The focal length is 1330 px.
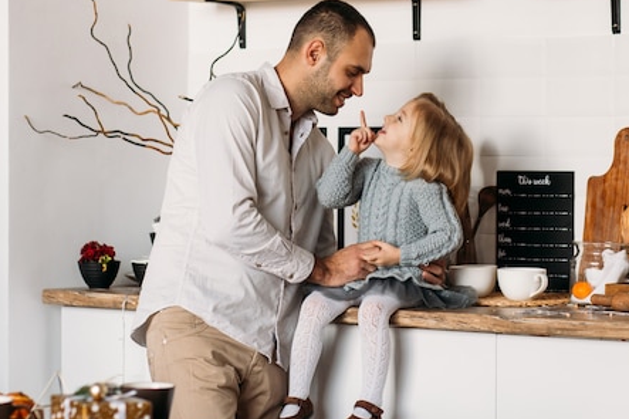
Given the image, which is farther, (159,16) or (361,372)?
(159,16)

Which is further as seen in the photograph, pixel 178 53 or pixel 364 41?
pixel 178 53

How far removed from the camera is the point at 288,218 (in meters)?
3.20

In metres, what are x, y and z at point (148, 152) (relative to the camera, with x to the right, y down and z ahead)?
(-0.51, -0.17, 4.08)

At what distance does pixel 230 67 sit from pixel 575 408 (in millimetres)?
1688

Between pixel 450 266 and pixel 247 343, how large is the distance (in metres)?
0.76

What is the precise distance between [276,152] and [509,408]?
31.7 inches

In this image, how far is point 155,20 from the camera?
4.11m

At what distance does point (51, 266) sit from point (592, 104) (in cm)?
156

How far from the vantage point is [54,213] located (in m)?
3.70

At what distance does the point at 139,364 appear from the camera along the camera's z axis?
3.59m

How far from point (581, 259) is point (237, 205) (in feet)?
3.33

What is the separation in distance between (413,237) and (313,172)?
0.99 feet

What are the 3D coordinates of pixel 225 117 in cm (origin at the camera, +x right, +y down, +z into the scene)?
(-20, -21, 300)

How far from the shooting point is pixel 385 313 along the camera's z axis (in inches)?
124

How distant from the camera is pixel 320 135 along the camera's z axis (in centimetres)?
341

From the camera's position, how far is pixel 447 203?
326 cm

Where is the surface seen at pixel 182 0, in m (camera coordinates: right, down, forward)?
(-0.40, -0.64, 4.07)

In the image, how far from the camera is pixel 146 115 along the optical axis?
407 centimetres

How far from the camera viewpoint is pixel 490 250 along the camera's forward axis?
3.81m

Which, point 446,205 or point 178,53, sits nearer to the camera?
point 446,205
